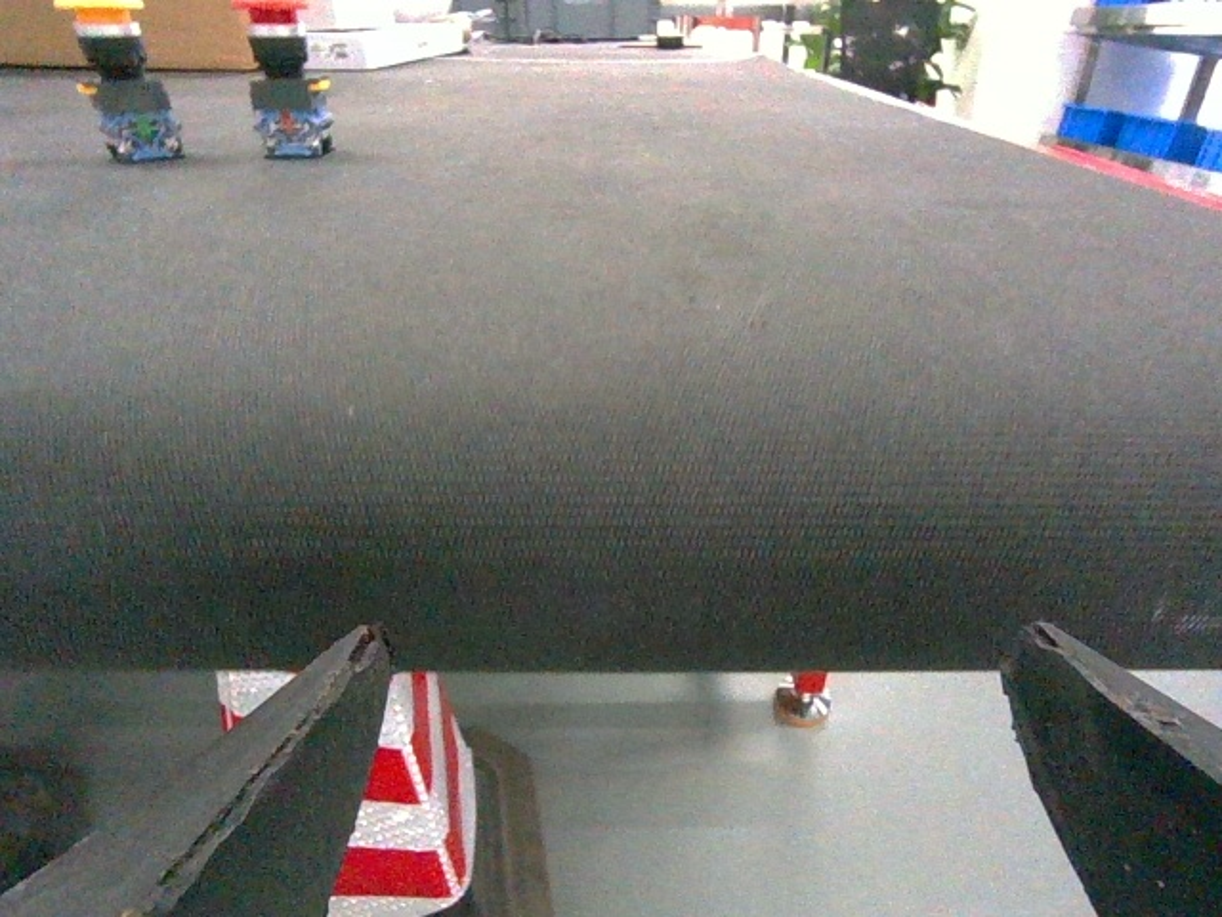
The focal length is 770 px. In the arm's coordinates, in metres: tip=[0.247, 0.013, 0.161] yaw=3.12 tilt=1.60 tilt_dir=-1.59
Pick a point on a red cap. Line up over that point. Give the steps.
Red cap: pixel (277, 46)
Spot straight below the gripper: (688, 693)
Offset right in the picture: about -0.184 m
Offset up in the picture: about 0.348 m
Picture right, in the arm's axes = (cos(yaw), sin(yaw)) = (cos(3.12), sin(3.12)) = (-1.000, 0.022)
Picture up, in the arm's axes = (-sin(yaw), cos(yaw)) = (-0.022, -1.000)
Move = offset right * picture right + offset up * picture up = -0.184 * (-1.000, 0.022) + 0.348 * (-0.022, -1.000) = (0.176, -0.352) m
Goal = tip + move = (0.247, 0.013) + (0.176, -0.352) = (0.423, -0.339) m
Length of the move = sqrt(0.176^2 + (-0.352)^2) = 0.394 m
Lined up before the move (within 0.02 m)? 0.394 >= 0.02, so no
